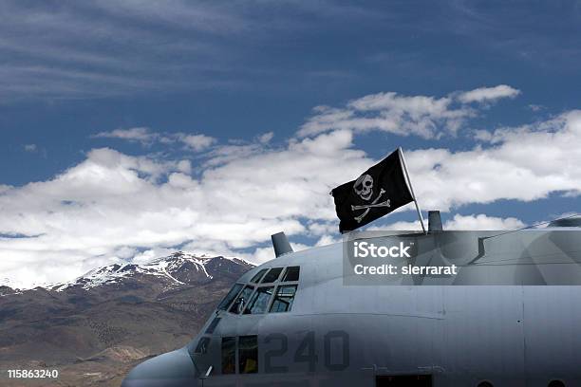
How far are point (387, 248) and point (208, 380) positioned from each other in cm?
643

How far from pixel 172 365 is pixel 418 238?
812cm

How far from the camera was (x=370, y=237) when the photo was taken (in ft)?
72.2

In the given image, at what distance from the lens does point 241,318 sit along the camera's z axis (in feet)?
69.9

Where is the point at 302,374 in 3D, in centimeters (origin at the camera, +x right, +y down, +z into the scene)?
(33, 500, 2030)

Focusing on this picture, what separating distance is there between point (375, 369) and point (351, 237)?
13.9ft

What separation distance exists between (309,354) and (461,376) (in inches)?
163

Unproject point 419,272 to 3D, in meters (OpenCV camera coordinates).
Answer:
(3.66, 2.26, 20.91)

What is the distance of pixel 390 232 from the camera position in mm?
22109

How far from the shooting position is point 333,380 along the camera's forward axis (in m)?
20.2

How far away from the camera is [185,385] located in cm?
2120

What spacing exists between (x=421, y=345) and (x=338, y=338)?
2.25 m

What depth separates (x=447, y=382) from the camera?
19.8 m

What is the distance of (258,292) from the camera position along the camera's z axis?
2167cm

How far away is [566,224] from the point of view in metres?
22.7

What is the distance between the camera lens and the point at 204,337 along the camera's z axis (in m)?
21.8

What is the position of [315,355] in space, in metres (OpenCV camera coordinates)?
(0.70, 4.48, 20.31)

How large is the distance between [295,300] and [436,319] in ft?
13.0
